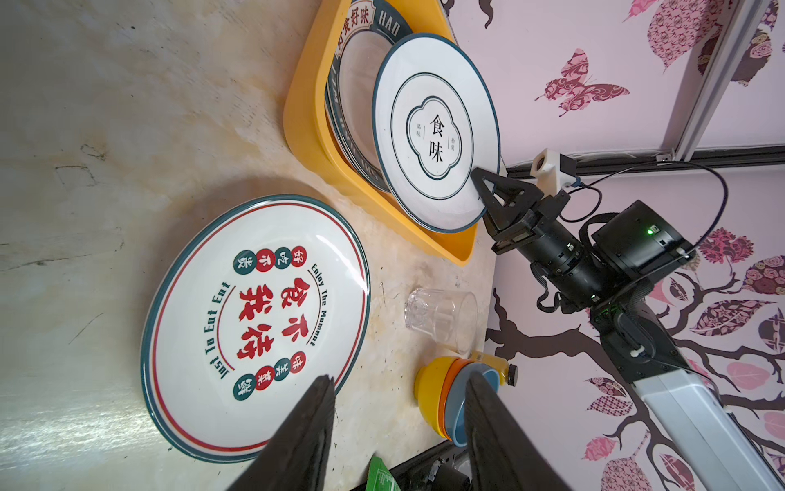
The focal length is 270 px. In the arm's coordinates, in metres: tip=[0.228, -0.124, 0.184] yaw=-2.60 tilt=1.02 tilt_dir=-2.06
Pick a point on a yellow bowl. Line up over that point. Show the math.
Yellow bowl: at (429, 382)
Spot straight below the gripper: (198, 312)
Offset right in the image ≈ 0.304 m
Offset up in the image ≈ -0.169 m
Image right, in the arm's axes = (cos(yaw), sin(yaw)) = (cos(-2.60), sin(-2.60)) = (-0.857, -0.516)
Image up, in the arm's axes = (-sin(yaw), cos(yaw)) = (0.516, -0.857)
Move = offset right × image right + offset up × image up = 0.304 × (-0.857, -0.516) + (-0.169) × (0.516, -0.857) = (-0.348, -0.012) m
Target = tip + move = (0.228, -0.124) + (-0.348, -0.012) = (-0.120, -0.136) m
Length of the move = √((-0.348)² + (-0.012)²) = 0.348 m
Lined up to begin with (within 0.02 m)? 0.348 ≥ 0.02, so no
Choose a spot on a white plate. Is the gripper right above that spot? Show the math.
White plate: at (268, 277)
Spot straight below the gripper: (198, 312)
Offset right in the image ≈ 0.051 m
Offset up in the image ≈ 0.016 m
Image right, in the arm's axes = (cos(yaw), sin(yaw)) = (cos(-2.60), sin(-2.60)) = (-0.857, -0.516)
Image up, in the arm's axes = (-sin(yaw), cos(yaw)) = (0.516, -0.857)
Move = offset right × image right + offset up × image up = 0.051 × (-0.857, -0.516) + 0.016 × (0.516, -0.857) = (-0.035, -0.040) m
Target = tip + move = (0.228, -0.124) + (-0.035, -0.040) = (0.193, -0.164) m
Length of the move = √((-0.035)² + (-0.040)²) = 0.053 m
Lined up (within 0.02 m)? 0.053 ≥ 0.02, so no
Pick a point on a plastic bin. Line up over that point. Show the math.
Plastic bin: at (306, 127)
Spot straight below the gripper: (198, 312)
Offset right in the image ≈ 0.055 m
Offset up in the image ≈ 0.126 m
Image right, in the arm's axes = (cos(yaw), sin(yaw)) = (cos(-2.60), sin(-2.60)) = (-0.857, -0.516)
Image up, in the arm's axes = (-sin(yaw), cos(yaw)) = (0.516, -0.857)
Move = offset right × image right + offset up × image up = 0.055 × (-0.857, -0.516) + 0.126 × (0.516, -0.857) = (0.018, -0.136) m
Target = tip + move = (0.228, -0.124) + (0.018, -0.136) = (0.246, -0.260) m
Length of the move = √(0.018² + (-0.136)²) = 0.137 m
Lined up to begin with (within 0.02 m)? 0.137 ≥ 0.02, so no
